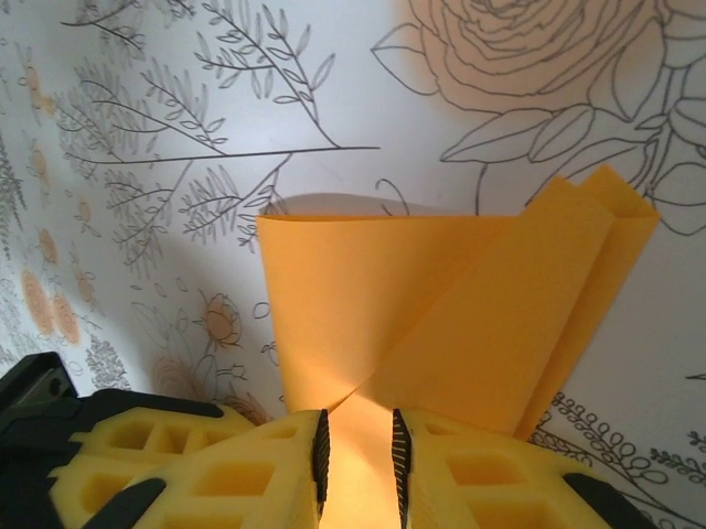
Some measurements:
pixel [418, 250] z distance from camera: 84 millimetres
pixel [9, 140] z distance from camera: 210 millimetres
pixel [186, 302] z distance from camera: 146 millimetres
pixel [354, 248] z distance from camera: 93 millimetres
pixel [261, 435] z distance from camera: 76 millimetres
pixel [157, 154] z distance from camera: 134 millimetres
